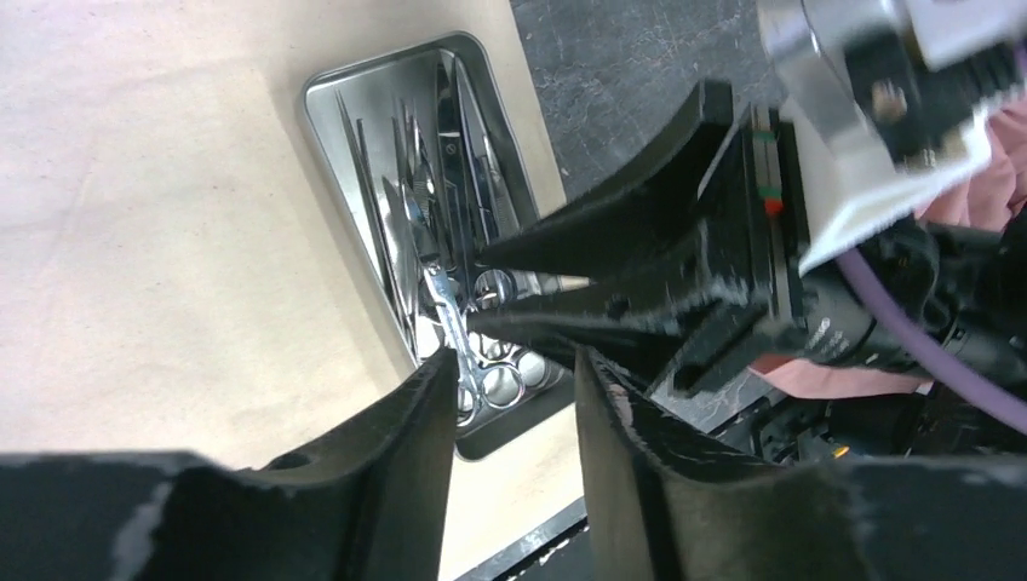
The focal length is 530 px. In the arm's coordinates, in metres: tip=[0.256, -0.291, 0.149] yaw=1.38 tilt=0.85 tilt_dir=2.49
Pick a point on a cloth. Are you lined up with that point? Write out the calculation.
Cloth: at (790, 372)
Spot straight below the gripper: (399, 295)
Offset right in the picture ≈ 0.286 m
Offset up in the picture ≈ -0.077 m
Picture right, in the arm's axes = (cos(yaw), sin(yaw)) = (cos(1.38), sin(1.38)) = (0.190, 0.982)
Picture up, in the arm's axes = (-sin(yaw), cos(yaw)) = (-0.982, 0.190)
Move = offset right × picture right + offset up × picture up = 0.286 × (0.190, 0.982) + (-0.077) × (-0.982, 0.190) = (0.130, 0.266) m
New position = tip + move = (0.256, -0.291) + (0.130, 0.266) = (0.386, -0.025) m
Distance to move = √(0.130² + 0.266²) = 0.296 m
Lined up (within 0.02 m)? 0.296 ≥ 0.02, so no
